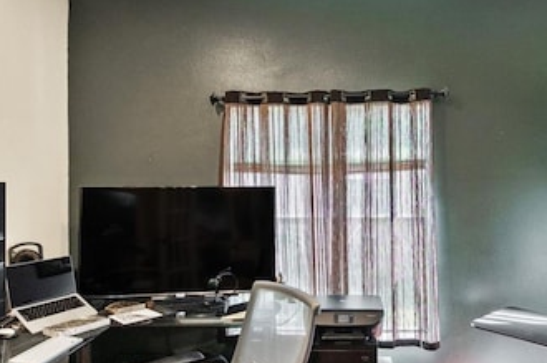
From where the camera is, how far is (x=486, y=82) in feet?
8.62

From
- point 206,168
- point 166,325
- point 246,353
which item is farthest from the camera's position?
point 206,168

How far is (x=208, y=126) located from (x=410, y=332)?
6.05 feet

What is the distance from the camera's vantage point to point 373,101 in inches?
106

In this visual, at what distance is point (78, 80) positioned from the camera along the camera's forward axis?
3.06 m

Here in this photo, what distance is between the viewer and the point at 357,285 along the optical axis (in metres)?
2.70

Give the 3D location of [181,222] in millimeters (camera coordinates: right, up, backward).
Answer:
(-517, -246, -2650)

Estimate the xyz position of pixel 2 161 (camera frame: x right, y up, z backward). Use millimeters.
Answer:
(-1401, 101, -2532)

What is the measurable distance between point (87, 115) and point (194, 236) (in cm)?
113

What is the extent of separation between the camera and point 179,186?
9.42 feet

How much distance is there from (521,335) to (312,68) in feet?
6.42

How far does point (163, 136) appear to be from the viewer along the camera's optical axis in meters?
2.97

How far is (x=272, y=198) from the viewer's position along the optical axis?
264cm

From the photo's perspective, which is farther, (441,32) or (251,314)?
(441,32)

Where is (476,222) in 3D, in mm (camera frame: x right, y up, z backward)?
(1312, -267, -2628)

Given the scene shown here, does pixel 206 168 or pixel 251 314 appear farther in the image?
pixel 206 168

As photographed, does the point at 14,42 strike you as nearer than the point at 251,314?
No

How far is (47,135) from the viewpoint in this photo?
9.45 ft

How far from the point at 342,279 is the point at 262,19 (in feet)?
5.71

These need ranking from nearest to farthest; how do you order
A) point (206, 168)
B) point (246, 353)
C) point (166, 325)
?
point (246, 353), point (166, 325), point (206, 168)

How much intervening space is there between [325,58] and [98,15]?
150 cm

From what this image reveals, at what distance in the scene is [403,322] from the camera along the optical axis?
2.63 metres

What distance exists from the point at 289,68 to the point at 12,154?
5.37ft
